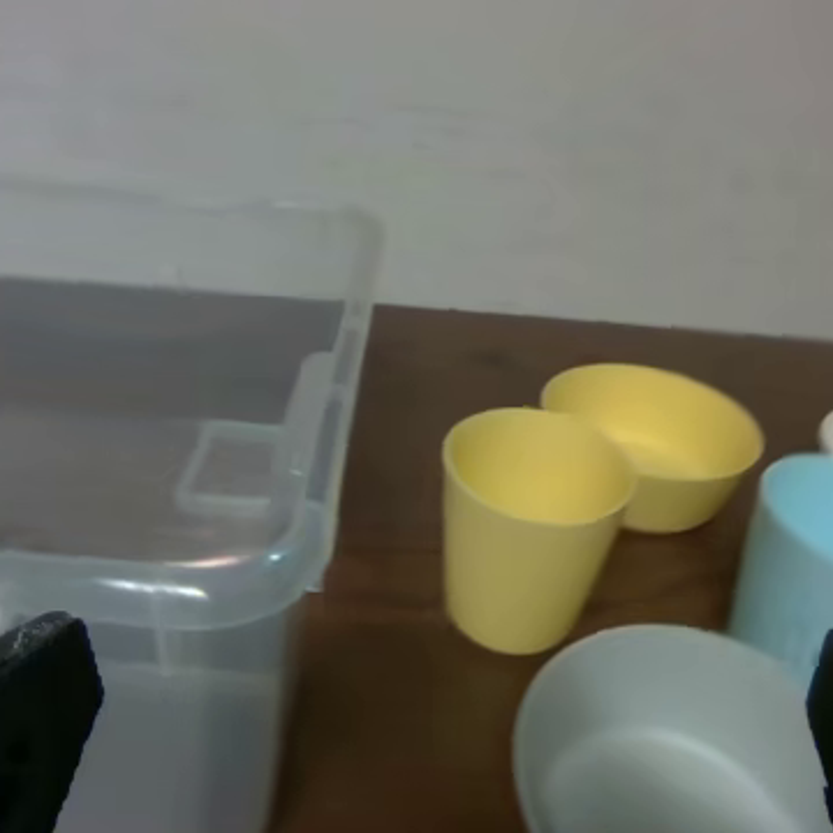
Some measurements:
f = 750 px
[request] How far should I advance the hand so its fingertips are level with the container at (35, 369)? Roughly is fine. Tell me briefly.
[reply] 12 inches in the pointing direction.
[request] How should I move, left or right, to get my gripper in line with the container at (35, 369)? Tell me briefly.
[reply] Hmm, left.
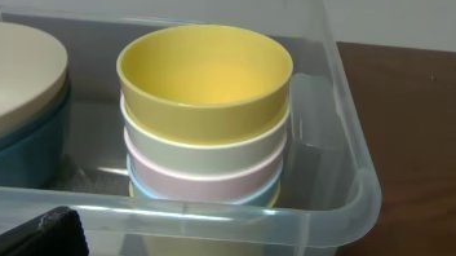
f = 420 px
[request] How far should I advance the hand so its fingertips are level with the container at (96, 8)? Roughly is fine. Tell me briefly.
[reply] 12 inches in the pointing direction.
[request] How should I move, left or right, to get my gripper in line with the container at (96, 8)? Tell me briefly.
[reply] Hmm, left.
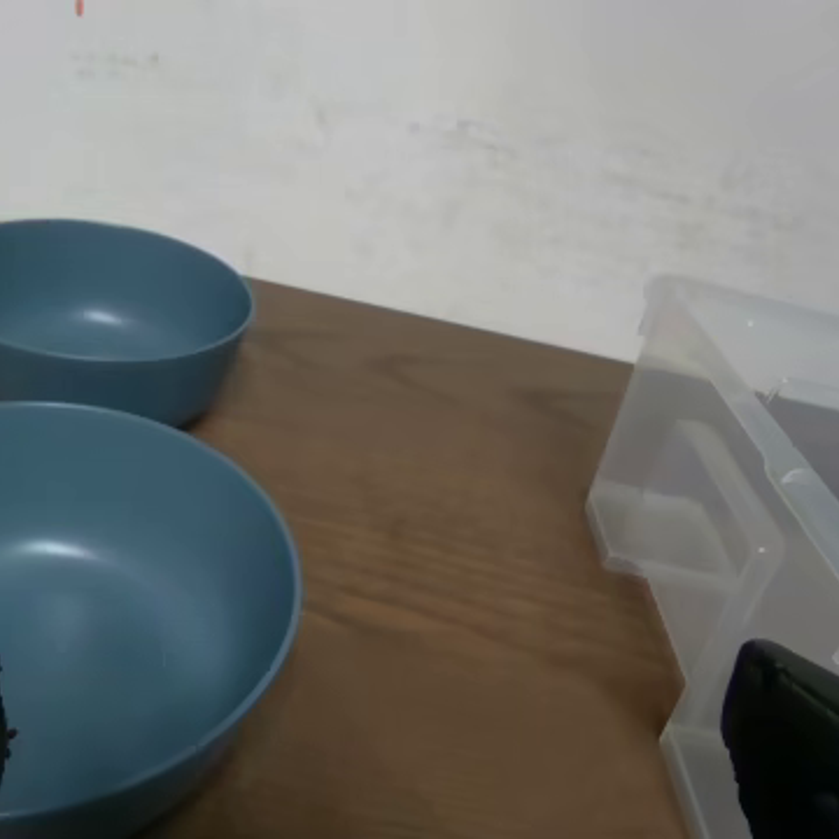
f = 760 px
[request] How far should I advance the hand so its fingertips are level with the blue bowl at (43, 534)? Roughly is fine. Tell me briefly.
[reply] 7 inches in the pointing direction.
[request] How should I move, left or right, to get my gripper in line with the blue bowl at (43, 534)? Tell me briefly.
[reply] Hmm, left.
